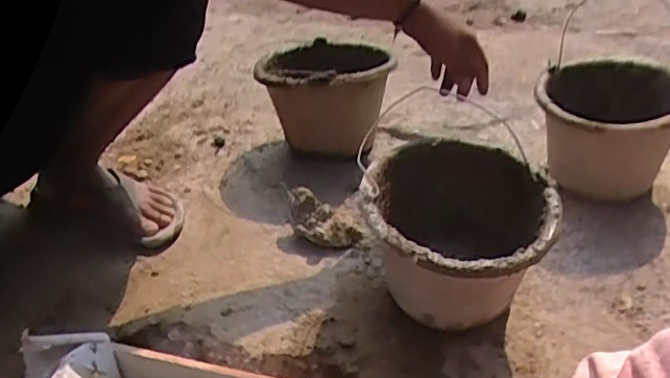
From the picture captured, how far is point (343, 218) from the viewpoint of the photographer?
2.763 ft

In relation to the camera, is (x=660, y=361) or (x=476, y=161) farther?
(x=476, y=161)

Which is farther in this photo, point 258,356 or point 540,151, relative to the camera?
point 540,151

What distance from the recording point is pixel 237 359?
707 mm

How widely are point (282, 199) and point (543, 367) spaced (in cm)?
45.6

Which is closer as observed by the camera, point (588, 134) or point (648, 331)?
point (648, 331)

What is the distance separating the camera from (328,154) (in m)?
0.982

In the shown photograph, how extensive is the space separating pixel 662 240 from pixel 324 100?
20.87 inches

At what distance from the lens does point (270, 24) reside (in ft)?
5.363

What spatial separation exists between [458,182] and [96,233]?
1.764ft

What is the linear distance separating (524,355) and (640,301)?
17.8 centimetres

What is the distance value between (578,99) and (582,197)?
16.4 centimetres

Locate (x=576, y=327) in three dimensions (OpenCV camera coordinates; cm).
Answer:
(28.8, 16.5, 69.8)

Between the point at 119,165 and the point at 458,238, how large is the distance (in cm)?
61.7

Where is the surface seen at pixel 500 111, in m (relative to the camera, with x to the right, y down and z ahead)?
(0.318, -0.150, 1.127)

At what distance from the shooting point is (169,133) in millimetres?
1143

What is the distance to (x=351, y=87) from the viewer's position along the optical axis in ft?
2.945

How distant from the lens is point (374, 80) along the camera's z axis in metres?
0.909

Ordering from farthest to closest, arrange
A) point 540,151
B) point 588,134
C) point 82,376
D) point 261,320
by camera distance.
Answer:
1. point 540,151
2. point 588,134
3. point 261,320
4. point 82,376

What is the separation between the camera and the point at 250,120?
3.828 ft

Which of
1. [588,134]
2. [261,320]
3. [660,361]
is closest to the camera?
[660,361]

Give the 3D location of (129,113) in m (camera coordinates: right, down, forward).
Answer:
(-0.304, -0.112, 0.868)

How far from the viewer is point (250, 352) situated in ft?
2.327
